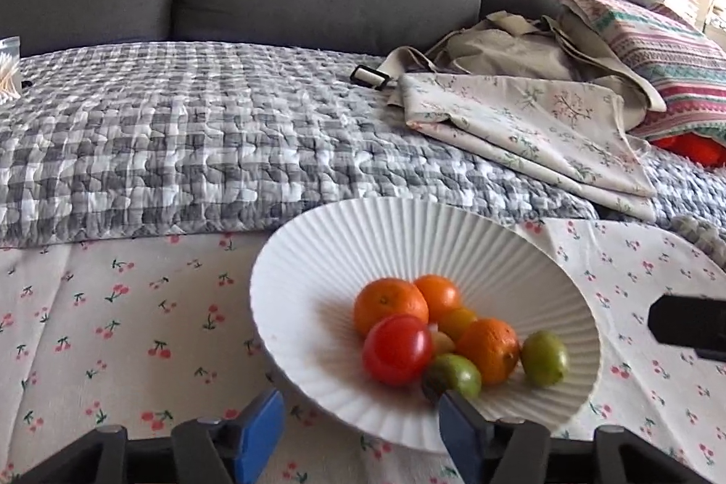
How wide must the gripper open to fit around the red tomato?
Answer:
Approx. 3cm
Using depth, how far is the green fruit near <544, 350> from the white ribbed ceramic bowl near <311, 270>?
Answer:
Approx. 15cm
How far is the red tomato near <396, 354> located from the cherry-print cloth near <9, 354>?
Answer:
Approx. 24cm
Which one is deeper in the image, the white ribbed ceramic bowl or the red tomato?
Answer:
The white ribbed ceramic bowl
